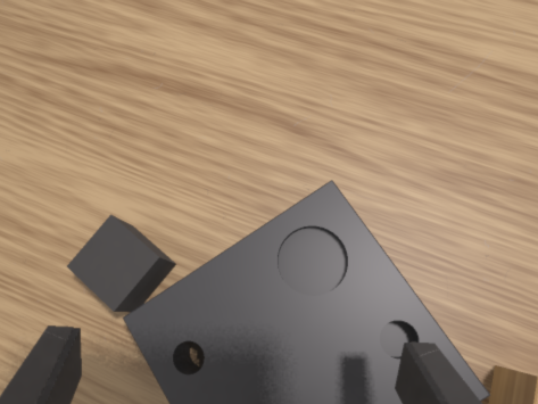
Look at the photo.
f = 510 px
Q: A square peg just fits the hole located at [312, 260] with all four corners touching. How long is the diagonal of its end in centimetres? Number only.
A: 2.5
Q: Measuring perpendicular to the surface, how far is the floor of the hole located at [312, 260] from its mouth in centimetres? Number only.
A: 0.5
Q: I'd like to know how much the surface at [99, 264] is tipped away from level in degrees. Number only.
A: 0
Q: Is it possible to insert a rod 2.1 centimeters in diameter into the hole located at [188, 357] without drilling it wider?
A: No.
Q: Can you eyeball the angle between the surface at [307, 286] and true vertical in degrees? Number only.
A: 90
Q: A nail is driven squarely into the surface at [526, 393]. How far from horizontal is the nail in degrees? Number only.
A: 0
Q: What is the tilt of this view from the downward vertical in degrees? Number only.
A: 13
